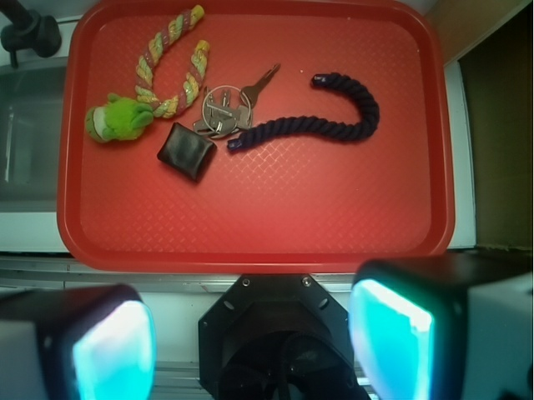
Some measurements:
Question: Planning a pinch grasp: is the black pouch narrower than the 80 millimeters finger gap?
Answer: Yep.

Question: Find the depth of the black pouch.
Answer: Somewhere near 268 millimeters.

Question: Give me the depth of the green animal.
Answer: Maybe 263 millimeters.

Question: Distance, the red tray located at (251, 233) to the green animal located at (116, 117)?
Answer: I get 176 millimeters.

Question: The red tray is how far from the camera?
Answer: Roughly 284 millimeters.

